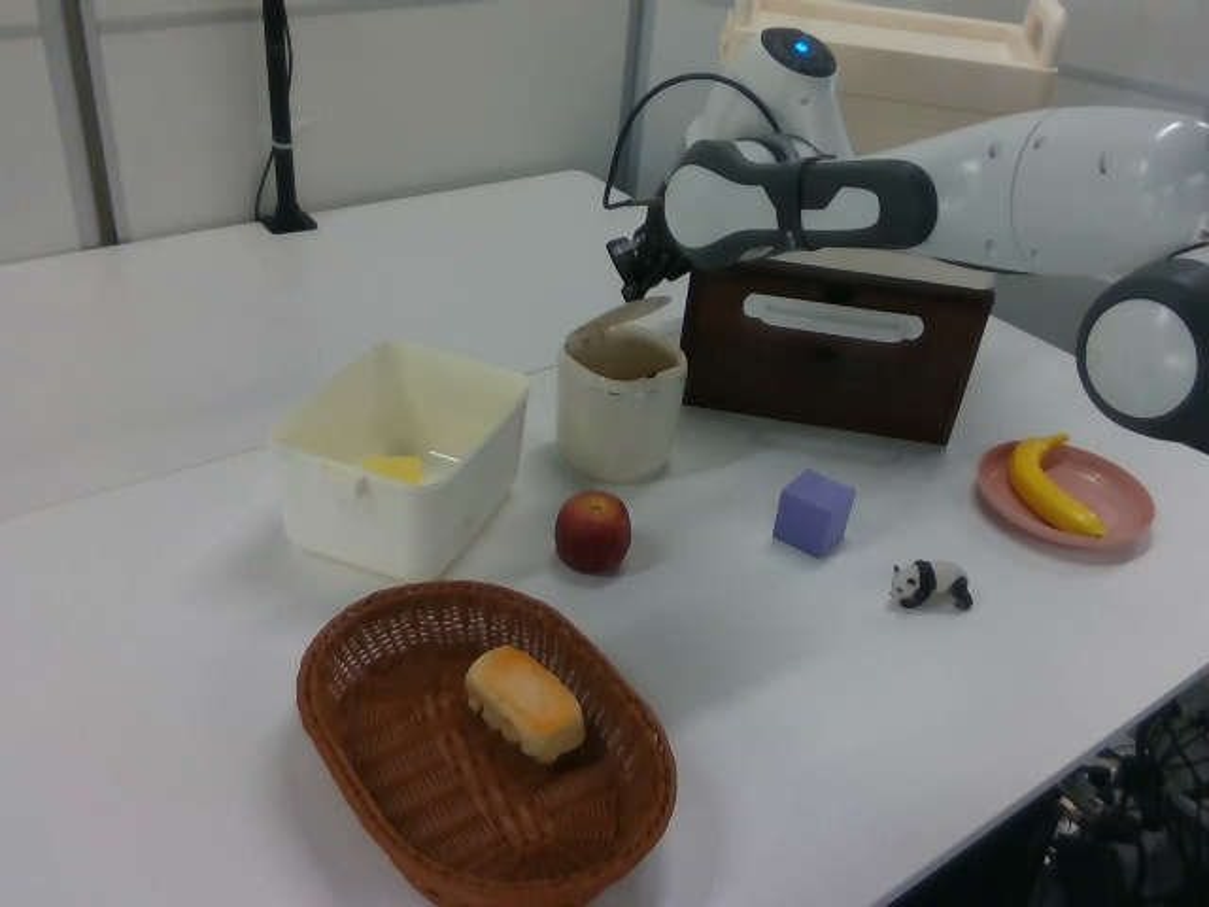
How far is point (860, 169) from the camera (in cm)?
80.6
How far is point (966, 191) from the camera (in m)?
0.771
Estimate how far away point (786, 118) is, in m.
0.960
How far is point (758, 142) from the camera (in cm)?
93.8
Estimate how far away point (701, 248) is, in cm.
93.0
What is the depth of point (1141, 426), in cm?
65.7
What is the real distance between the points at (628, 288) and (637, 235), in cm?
8.9
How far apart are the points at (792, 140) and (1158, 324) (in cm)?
40.5
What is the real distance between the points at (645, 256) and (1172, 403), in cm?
61.4
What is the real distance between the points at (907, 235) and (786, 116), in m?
0.217
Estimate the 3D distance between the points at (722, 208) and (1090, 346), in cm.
32.5
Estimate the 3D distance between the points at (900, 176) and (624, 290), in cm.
48.1
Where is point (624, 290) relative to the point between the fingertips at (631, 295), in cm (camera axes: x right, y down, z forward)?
-0.8, -0.4, -1.5
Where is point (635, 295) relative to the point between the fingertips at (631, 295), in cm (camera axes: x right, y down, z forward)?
0.4, 0.3, -1.9
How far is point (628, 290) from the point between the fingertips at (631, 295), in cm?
2.4
